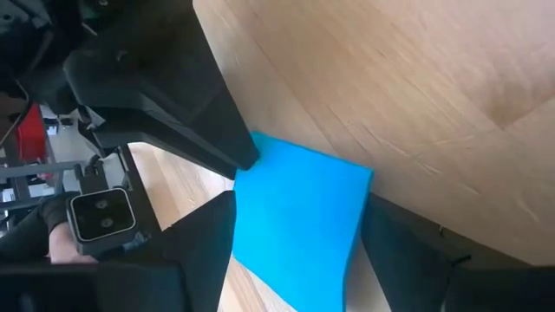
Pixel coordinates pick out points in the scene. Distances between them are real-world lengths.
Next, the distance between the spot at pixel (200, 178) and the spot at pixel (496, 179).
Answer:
Best guess: 15.6 centimetres.
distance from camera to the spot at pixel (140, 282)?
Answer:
4.0 centimetres, roughly.
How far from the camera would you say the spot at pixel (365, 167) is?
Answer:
I'd estimate 10.0 centimetres.
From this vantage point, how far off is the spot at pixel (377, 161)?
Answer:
Its depth is about 10.0 centimetres.
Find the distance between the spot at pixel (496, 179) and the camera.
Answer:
Close to 7.6 centimetres.
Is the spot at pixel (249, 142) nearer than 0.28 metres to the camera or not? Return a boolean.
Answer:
True
